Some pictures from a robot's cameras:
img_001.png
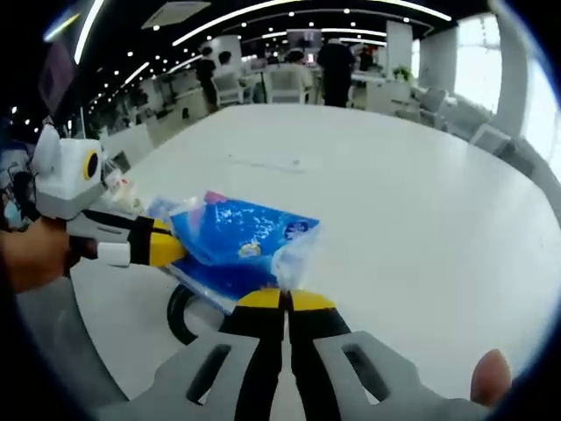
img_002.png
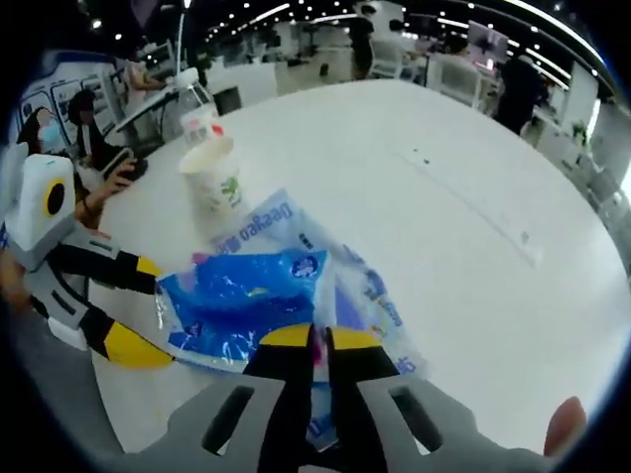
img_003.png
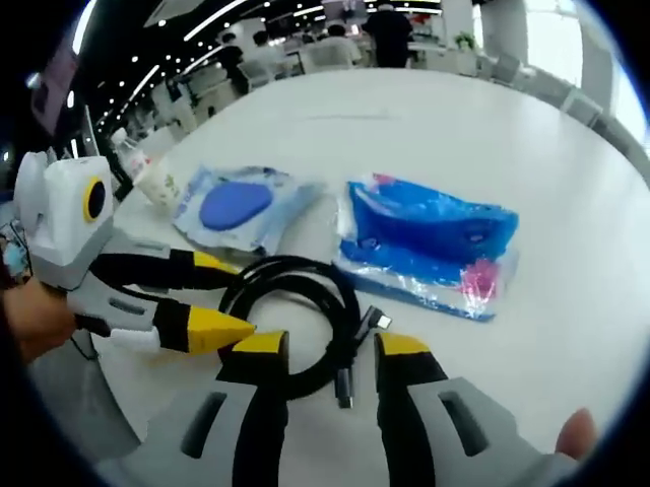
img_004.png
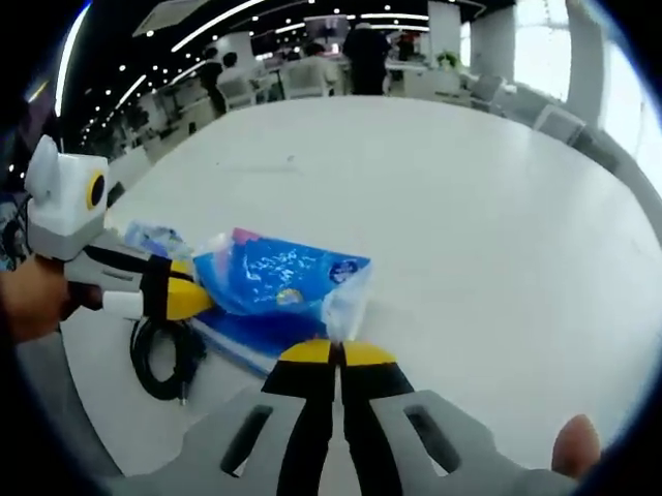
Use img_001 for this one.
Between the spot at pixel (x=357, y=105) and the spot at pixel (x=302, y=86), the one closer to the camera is the spot at pixel (x=302, y=86).
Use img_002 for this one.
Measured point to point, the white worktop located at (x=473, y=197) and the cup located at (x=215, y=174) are 1.1 feet apart.
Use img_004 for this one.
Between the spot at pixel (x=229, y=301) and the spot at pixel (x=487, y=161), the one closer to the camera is the spot at pixel (x=229, y=301).
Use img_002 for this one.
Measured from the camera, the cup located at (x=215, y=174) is 0.6 feet away.
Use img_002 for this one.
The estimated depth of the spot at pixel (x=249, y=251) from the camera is 0.7 feet.
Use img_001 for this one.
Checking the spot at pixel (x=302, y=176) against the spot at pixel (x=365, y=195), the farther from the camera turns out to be the spot at pixel (x=302, y=176).
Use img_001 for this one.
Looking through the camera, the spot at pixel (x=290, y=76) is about 6.4 feet away.
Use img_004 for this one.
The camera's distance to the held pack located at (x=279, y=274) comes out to 0.5 feet.
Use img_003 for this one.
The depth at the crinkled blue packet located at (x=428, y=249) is 0.5 feet.
